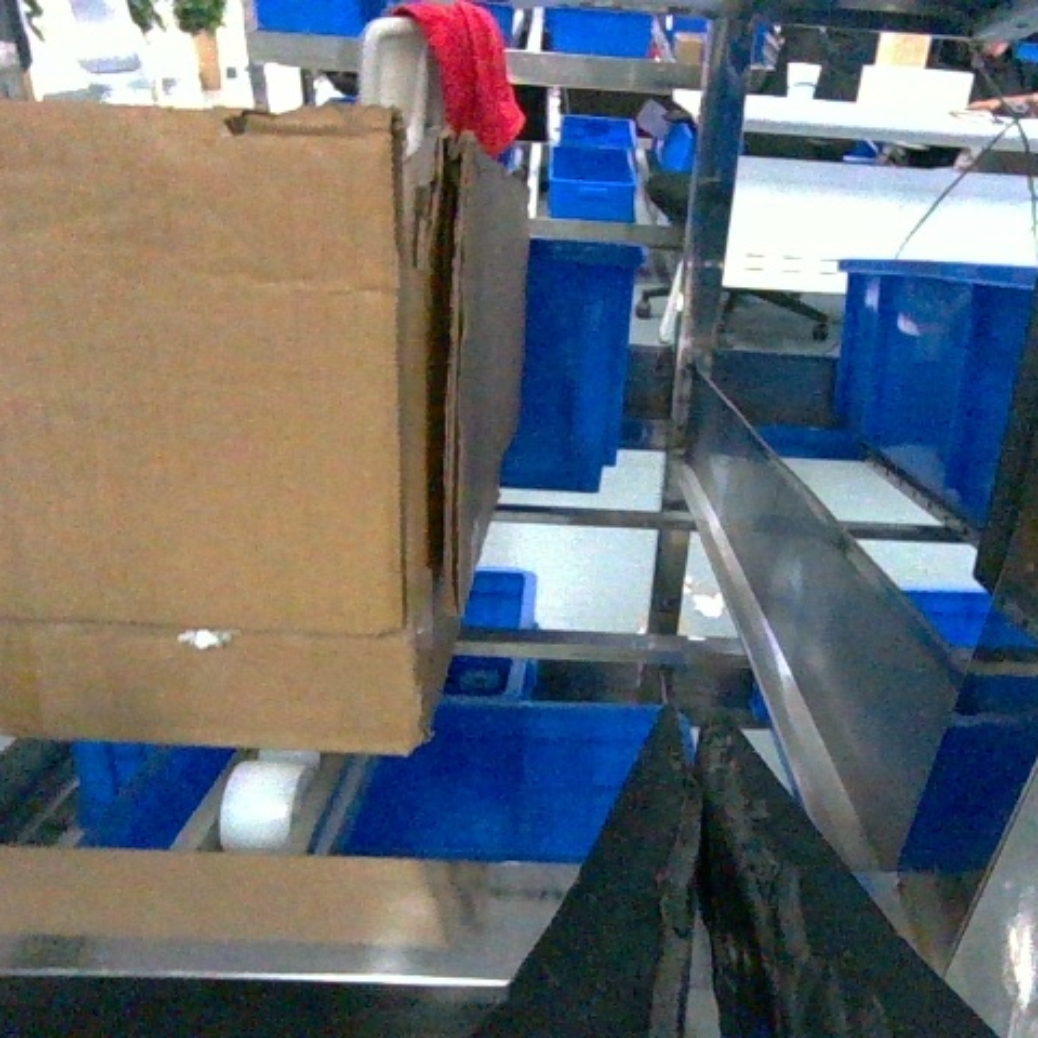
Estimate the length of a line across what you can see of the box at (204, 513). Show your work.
Physical span ≈ 18.9 cm
Opposite edges: (196, 742), (218, 115)
Apparent span = √((218 − 196)² + (742 − 115)²) = 627 px
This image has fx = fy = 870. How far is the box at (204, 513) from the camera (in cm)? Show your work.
Distance from the camera = focal length × physical span / apparent span = 870 × 18.9 / 627 = 26.2 cm
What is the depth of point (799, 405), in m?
0.94
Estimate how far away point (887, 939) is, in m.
0.07
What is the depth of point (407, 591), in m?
0.27
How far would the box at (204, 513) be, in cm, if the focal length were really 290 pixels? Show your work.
Distance from the camera = focal length × physical span / apparent span = 290 × 18.9 / 627 = 8.7 cm
